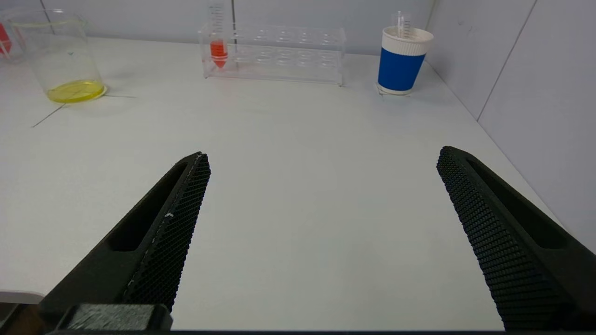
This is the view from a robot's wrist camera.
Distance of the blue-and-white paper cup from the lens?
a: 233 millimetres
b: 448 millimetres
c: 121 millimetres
b
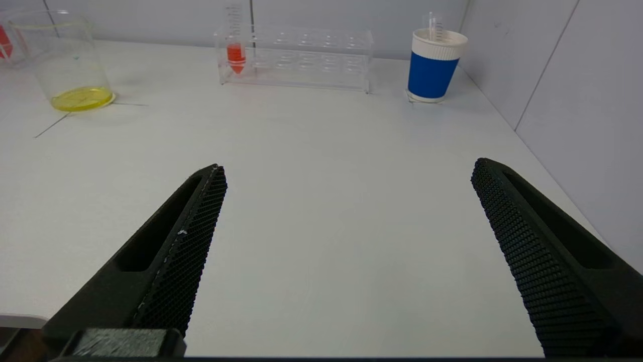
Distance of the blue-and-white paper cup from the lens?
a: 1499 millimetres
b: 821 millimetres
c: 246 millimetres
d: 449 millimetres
d
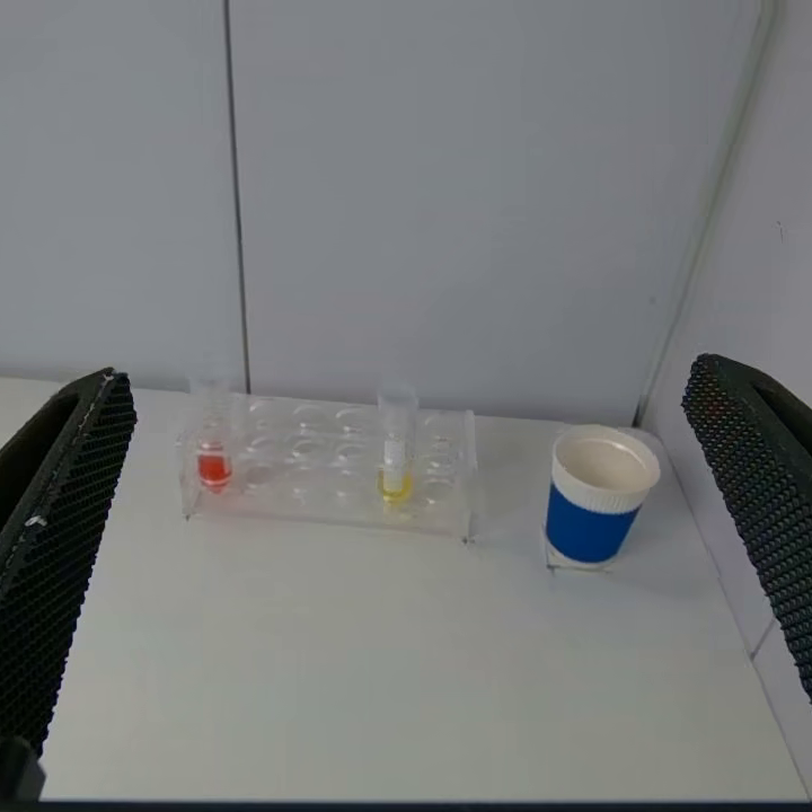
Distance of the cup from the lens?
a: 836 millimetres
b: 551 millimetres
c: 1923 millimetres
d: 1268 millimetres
b
